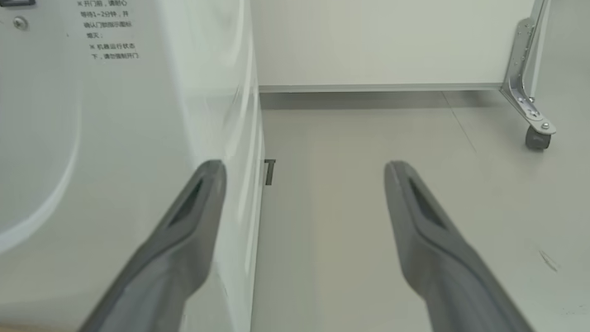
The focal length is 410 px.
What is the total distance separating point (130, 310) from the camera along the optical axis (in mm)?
67

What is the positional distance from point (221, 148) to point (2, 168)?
0.589ft

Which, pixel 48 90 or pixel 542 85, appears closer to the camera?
pixel 48 90

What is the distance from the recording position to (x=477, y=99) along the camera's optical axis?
42.20 inches

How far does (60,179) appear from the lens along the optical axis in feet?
1.041

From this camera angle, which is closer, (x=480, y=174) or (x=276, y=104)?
(x=480, y=174)

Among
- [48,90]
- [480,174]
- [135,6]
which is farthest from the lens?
[480,174]

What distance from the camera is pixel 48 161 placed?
12.22 inches

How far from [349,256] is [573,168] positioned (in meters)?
0.532

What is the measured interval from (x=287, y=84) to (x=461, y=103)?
1.532ft

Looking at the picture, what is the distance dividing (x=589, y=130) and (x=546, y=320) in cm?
59.5

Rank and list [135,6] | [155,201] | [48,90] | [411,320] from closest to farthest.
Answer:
[135,6]
[48,90]
[155,201]
[411,320]

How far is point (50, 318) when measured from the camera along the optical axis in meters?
0.414

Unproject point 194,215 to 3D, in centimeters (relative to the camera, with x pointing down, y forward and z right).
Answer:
(1.1, 8.9, -2.3)

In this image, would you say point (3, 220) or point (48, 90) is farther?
point (3, 220)

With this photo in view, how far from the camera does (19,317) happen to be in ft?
1.350

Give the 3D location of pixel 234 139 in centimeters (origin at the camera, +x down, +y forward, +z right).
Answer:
(-3.2, 47.0, -7.2)

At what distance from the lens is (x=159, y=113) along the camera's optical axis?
274 millimetres

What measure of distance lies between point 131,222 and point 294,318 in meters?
0.318

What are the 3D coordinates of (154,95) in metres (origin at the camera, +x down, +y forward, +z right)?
(-0.048, 0.266, -0.094)

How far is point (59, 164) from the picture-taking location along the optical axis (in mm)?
311

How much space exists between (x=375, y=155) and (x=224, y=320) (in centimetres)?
54.3

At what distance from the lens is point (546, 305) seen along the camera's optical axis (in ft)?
1.898
